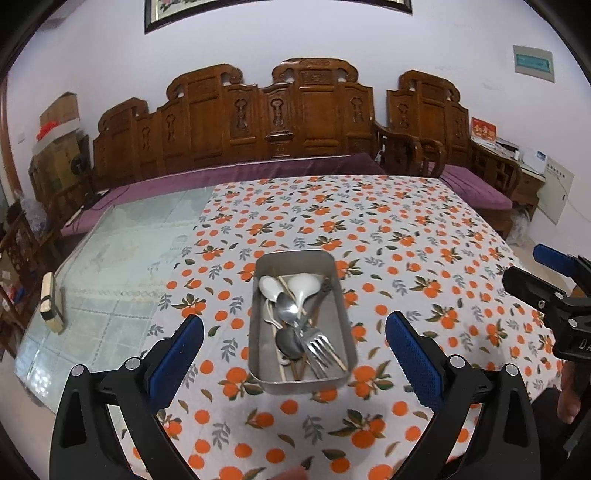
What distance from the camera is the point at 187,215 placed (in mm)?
599

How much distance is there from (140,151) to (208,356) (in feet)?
5.235

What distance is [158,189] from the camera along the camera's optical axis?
1100 millimetres

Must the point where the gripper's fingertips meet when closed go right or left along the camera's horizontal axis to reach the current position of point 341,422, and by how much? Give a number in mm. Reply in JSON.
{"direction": "right", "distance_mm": 55}

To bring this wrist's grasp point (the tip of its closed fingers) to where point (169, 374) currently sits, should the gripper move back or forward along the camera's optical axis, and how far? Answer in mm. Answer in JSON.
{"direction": "back", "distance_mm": 60}

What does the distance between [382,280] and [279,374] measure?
236 millimetres

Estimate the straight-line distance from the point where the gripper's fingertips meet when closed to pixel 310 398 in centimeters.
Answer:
18.0

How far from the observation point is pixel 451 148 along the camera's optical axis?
1.222m

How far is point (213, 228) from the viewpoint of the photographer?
20.91 inches

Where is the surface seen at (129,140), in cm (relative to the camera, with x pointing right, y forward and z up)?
(-119.7, 117.0, 80.4)

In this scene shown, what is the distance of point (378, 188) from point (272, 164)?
0.725 metres

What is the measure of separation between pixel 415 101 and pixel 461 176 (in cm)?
58.4

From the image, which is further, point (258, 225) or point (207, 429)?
point (258, 225)

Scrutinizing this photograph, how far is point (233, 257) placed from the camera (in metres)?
0.445

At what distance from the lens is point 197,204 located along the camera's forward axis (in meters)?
0.649

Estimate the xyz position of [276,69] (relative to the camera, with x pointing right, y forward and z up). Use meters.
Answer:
(-0.109, 1.041, 1.089)

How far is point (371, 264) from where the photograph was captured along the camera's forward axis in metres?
0.413

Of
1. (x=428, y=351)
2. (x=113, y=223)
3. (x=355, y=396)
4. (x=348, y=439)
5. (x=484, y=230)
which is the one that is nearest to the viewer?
(x=428, y=351)

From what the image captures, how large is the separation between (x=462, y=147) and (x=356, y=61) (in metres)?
0.969

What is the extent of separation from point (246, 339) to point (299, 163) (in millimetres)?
1068

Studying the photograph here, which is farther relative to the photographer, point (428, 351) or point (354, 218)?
point (354, 218)

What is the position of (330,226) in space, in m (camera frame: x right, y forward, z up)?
(0.080, 0.511, 0.056)

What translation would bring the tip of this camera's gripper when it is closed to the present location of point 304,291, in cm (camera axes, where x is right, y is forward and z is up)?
(1.5, 21.6, -2.7)

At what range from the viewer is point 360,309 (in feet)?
1.104

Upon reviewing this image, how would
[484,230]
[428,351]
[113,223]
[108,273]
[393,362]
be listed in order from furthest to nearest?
1. [113,223]
2. [484,230]
3. [108,273]
4. [393,362]
5. [428,351]

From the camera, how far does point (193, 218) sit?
0.581m

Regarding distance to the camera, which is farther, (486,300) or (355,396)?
(486,300)
